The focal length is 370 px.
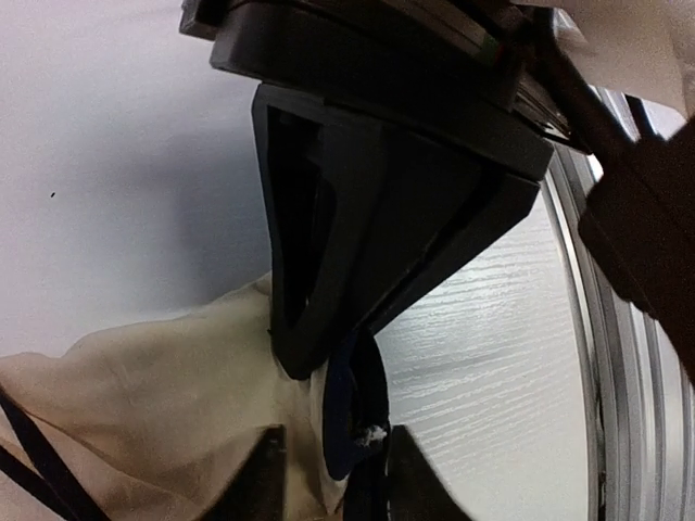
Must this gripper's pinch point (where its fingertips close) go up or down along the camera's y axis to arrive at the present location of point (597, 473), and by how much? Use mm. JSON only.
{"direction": "down", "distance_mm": 63}

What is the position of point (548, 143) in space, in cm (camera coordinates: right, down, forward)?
(4.7, -2.5, 7.1)

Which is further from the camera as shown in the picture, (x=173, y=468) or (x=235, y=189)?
(x=235, y=189)

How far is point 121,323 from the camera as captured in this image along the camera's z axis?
11.2cm

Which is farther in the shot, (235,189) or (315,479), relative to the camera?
(235,189)

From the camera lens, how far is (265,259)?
0.126 meters

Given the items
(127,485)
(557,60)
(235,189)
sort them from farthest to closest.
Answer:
(235,189), (127,485), (557,60)

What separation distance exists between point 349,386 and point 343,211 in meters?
0.047

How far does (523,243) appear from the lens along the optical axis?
145 mm

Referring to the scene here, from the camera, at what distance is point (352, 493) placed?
0.303 feet

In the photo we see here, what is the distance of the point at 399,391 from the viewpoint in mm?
121

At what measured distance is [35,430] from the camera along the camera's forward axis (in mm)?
88

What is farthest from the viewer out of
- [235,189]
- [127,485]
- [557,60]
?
[235,189]

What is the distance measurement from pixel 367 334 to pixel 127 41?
0.175 m

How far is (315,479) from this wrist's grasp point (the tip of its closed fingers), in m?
0.021

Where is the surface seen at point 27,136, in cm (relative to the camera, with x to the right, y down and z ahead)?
(-14.1, -5.4, 12.2)

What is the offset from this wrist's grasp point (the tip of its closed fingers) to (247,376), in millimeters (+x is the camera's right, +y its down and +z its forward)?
(-28, -15, 16)

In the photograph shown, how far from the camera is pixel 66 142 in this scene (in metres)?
0.125

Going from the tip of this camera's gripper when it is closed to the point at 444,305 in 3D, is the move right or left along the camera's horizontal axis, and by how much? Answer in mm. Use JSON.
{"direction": "right", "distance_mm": 40}

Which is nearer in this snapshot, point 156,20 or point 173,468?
point 173,468

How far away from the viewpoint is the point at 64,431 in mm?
91

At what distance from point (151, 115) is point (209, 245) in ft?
0.211

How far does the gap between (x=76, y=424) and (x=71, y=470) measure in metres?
0.017

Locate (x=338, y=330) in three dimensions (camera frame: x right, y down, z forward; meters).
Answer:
(0.000, 0.018, 0.086)

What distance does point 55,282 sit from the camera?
11.1 centimetres

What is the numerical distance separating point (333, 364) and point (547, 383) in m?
0.100

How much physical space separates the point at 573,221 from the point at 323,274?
140mm
